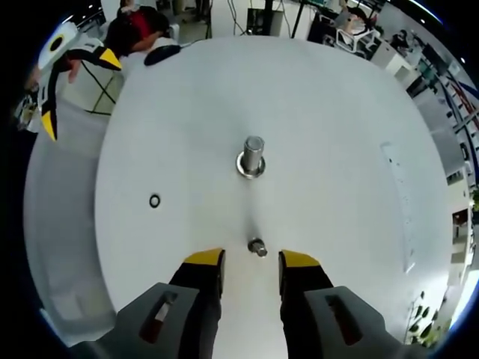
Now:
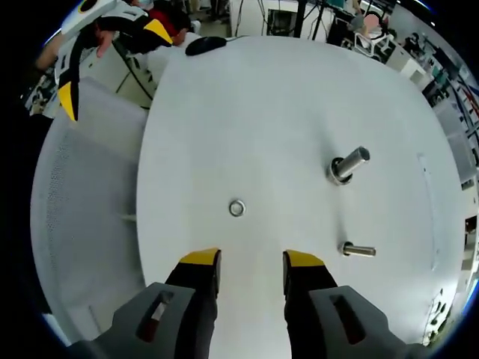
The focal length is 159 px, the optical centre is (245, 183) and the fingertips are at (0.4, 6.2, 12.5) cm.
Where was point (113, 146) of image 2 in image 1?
[83, 153]
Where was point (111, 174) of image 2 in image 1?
[80, 178]
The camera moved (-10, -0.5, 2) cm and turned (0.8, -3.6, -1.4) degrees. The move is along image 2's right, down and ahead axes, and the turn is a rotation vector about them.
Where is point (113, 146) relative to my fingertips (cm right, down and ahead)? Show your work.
Match in image 1: (83, 153)
Lens distortion: too large to triangulate
Depth by eye ≈ 18.2 cm
Right of the camera ≈ -20.9 cm
Down from the camera ≈ -5.7 cm
From the fingertips = (right, down, depth) - fingertips = (-20.9, -5.7, 18.2) - (0.4, 6.2, 12.5) = (-21.3, -11.9, 5.7) cm
Between the fingers? no
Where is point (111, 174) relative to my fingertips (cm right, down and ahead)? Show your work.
Match in image 1: (80, 178)
Lens distortion: too large to triangulate
Depth by eye ≈ 17.8 cm
Right of the camera ≈ -20.5 cm
Down from the camera ≈ -1.3 cm
From the fingertips = (right, down, depth) - fingertips = (-20.5, -1.3, 17.8) - (0.4, 6.2, 12.5) = (-20.9, -7.5, 5.3) cm
Between the fingers? no
